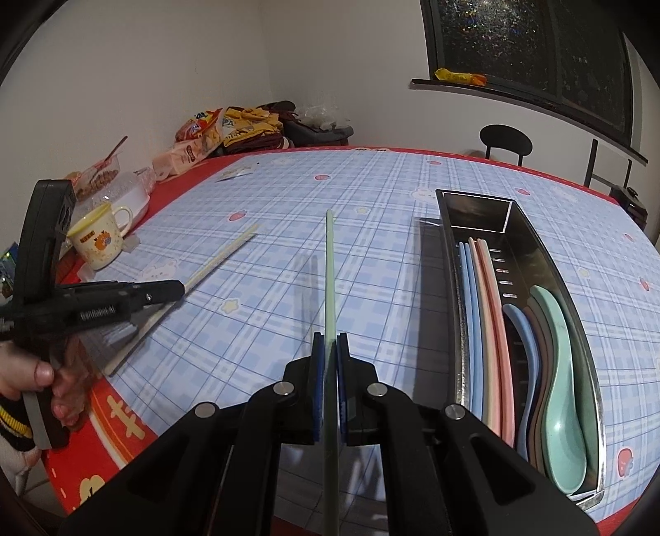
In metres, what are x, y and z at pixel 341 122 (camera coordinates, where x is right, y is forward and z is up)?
(0.060, 0.987, 0.678)

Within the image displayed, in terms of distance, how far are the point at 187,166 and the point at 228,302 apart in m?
0.700

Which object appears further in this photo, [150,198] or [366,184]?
[150,198]

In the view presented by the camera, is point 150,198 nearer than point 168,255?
No

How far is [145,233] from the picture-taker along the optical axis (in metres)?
0.358

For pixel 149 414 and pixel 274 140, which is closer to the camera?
pixel 149 414

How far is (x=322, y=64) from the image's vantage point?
96.7 cm

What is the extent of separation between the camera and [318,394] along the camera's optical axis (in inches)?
3.02

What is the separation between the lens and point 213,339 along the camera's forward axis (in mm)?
181

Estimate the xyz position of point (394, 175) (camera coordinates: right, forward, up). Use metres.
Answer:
(0.110, 0.391, 0.166)

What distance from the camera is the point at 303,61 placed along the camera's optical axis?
975 mm

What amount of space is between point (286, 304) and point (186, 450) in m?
0.159

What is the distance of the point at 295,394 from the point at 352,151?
55.2 centimetres

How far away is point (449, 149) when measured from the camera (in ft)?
3.443

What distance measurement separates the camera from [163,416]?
0.427ft

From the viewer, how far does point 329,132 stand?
98.0 cm

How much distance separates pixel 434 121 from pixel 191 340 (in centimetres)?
129.4
